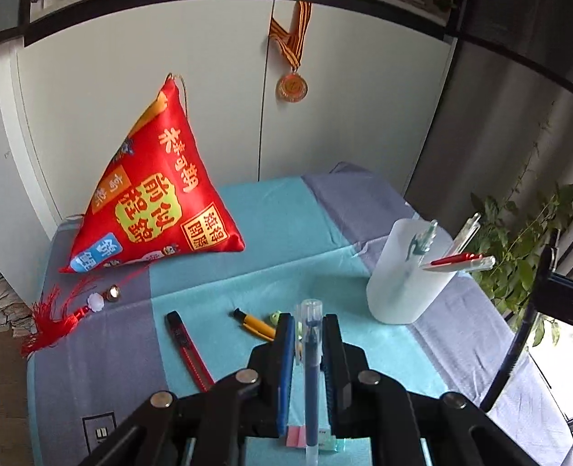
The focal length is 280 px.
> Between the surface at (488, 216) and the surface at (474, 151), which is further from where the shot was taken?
surface at (474, 151)
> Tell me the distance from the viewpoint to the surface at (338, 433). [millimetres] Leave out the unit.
63
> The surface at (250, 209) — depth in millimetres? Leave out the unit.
391
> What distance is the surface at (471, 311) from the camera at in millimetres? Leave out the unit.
287
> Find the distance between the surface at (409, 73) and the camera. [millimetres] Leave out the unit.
596
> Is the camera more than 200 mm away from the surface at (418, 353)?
yes
